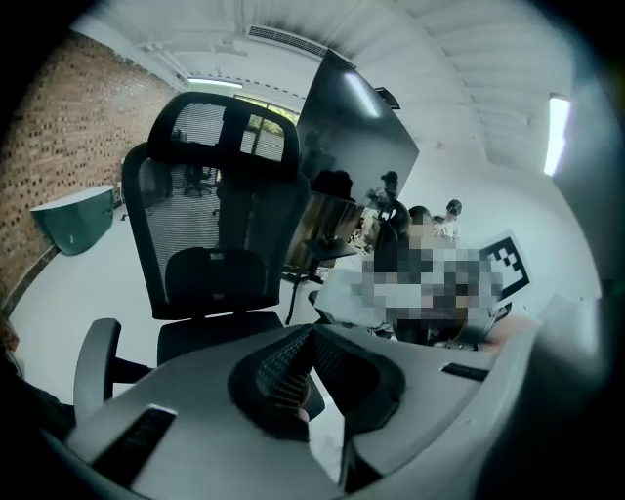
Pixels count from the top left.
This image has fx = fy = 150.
In camera coordinates, pixel (308, 115) has a depth of 56.4 centimetres.
The camera is separated from pixel (302, 202) by 43.0 centimetres.
The camera depth at pixel (342, 144) is 70.9 centimetres.
Between pixel (336, 255) and pixel (197, 219), the nearer to the camera turns out to be pixel (197, 219).
In camera coordinates, pixel (337, 252) has a depth of 106.9 centimetres.
The distance from the camera to pixel (359, 204) is 102.7 centimetres.
The distance from pixel (336, 255) to pixel (308, 115) is 85.7 centimetres.
